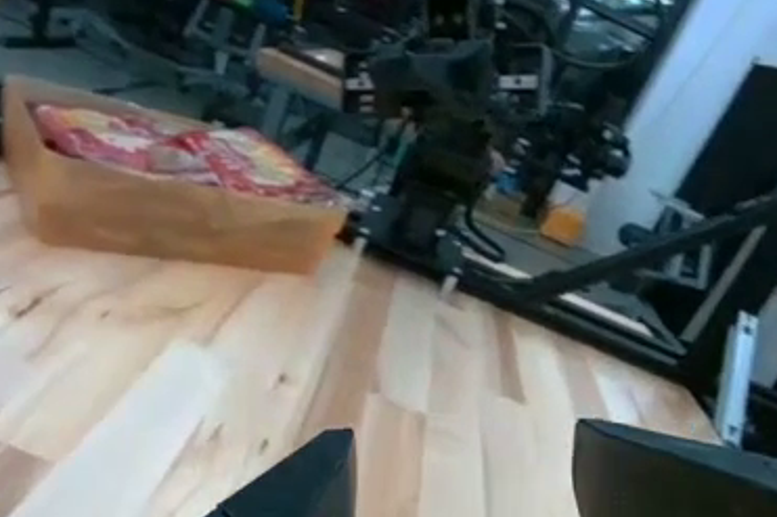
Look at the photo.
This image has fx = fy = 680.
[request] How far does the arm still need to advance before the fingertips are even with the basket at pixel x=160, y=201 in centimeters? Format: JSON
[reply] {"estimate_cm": 40.7}
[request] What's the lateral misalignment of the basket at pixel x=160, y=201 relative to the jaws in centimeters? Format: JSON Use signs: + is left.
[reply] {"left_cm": 18.8}
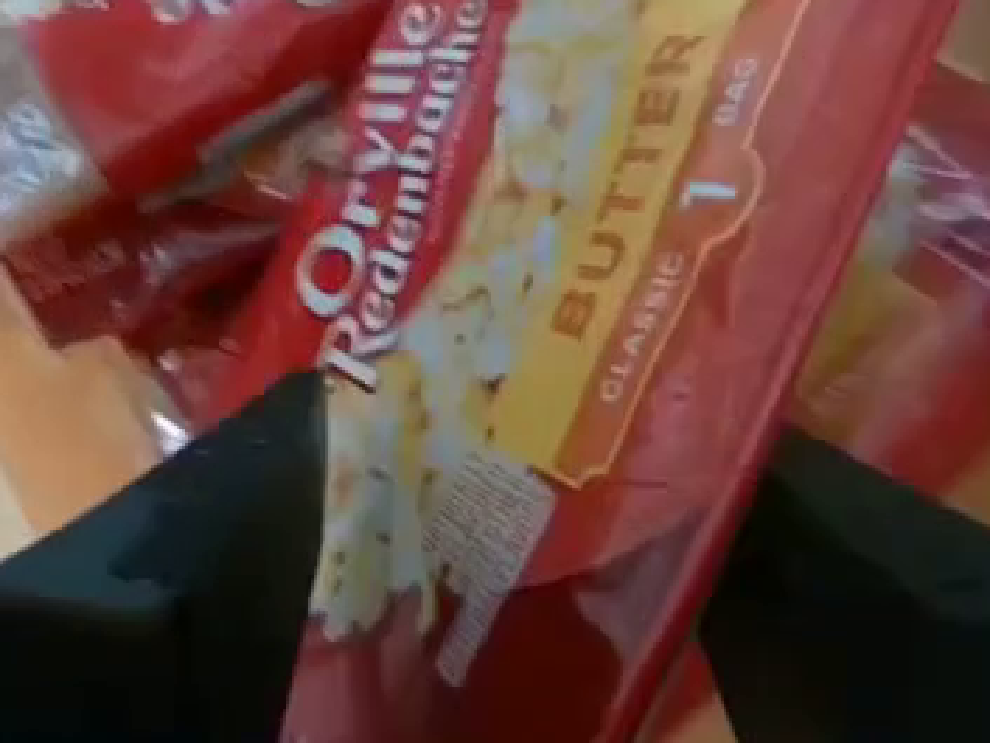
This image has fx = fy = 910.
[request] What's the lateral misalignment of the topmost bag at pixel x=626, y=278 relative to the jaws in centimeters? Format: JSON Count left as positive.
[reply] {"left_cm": -0.9}
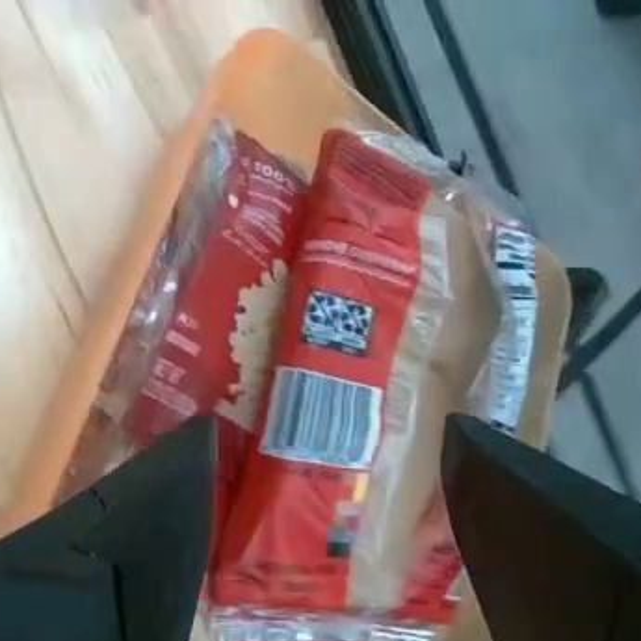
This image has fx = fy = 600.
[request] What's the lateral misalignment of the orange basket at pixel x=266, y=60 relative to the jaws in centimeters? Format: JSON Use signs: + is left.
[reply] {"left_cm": 1.3}
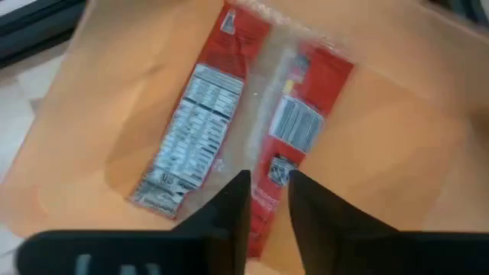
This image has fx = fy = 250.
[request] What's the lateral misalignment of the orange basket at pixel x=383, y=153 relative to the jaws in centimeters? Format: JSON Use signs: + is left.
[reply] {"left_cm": -9.1}
